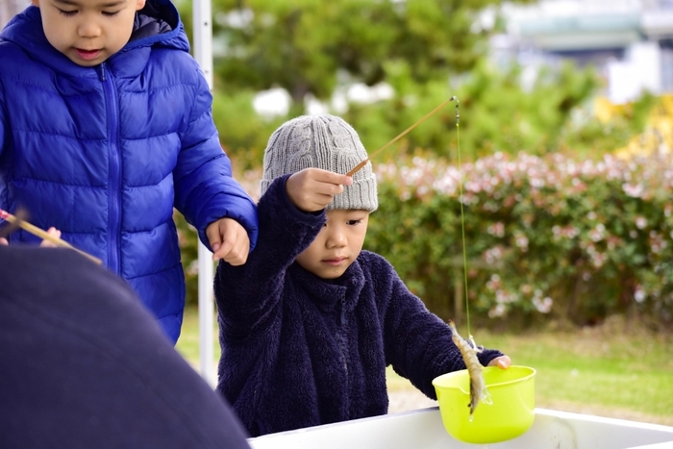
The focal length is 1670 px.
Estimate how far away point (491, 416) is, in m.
2.242
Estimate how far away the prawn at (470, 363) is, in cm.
223.0
